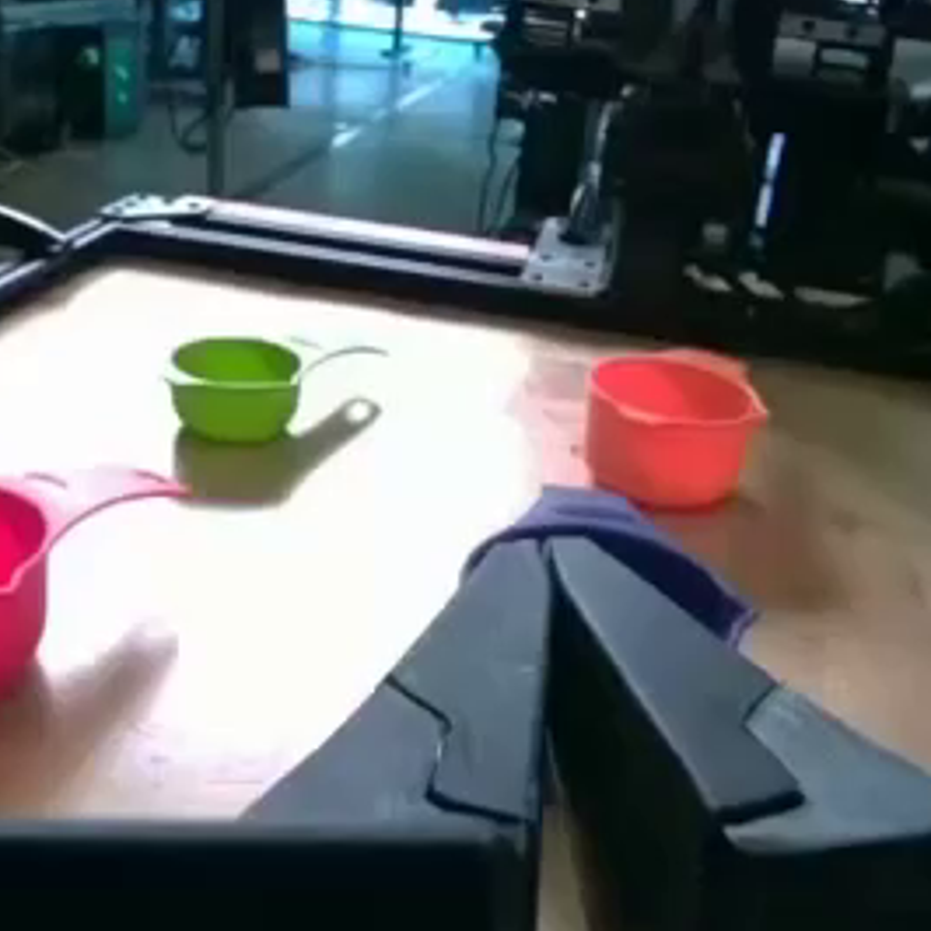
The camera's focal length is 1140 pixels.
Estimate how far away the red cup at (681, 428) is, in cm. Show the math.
Actual span ≈ 7.9 cm
Edges: (586, 428), (757, 428)
Span in the image = 757 − 586 = 171 px
Distance from the camera = focal length × actual span / span in the image = 1140 × 7.9 / 171 = 52.7 cm
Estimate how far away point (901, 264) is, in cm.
105.2
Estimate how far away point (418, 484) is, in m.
0.537
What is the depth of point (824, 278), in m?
1.082
